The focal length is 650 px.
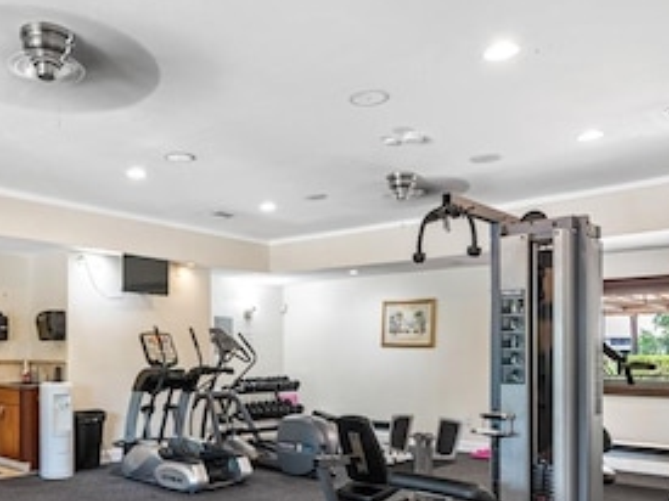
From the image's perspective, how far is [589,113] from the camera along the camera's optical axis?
4.55 metres

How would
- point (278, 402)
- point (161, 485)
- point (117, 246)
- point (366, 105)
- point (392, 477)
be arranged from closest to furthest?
point (392, 477) → point (366, 105) → point (161, 485) → point (117, 246) → point (278, 402)

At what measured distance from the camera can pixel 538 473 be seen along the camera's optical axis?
12.2 ft

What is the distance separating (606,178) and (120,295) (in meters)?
4.86

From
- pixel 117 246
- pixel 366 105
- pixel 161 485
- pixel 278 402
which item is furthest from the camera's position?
pixel 278 402

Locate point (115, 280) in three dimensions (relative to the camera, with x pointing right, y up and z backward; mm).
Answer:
(-2468, -337, -6971)

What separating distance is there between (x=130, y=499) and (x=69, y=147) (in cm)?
290

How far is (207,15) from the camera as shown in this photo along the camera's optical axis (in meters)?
3.05

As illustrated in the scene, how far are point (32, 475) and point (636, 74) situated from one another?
5789 millimetres

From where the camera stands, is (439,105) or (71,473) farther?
(71,473)

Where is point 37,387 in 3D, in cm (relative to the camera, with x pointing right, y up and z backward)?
(-301, -137, -603)

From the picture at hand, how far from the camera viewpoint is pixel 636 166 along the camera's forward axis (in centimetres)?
582

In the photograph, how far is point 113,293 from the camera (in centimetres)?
701

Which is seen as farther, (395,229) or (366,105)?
(395,229)

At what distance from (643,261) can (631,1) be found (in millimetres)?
4544

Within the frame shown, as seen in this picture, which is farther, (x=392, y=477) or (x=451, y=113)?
(x=451, y=113)

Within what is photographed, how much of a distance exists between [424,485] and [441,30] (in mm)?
2169

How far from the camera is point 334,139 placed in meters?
4.85

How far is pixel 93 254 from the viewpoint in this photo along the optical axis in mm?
6772

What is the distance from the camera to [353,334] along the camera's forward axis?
9.23 metres

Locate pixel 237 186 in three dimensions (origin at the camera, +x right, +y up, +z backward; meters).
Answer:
(-0.92, 0.56, -5.97)

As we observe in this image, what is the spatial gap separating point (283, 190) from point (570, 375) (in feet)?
10.7

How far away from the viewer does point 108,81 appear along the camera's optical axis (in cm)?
344
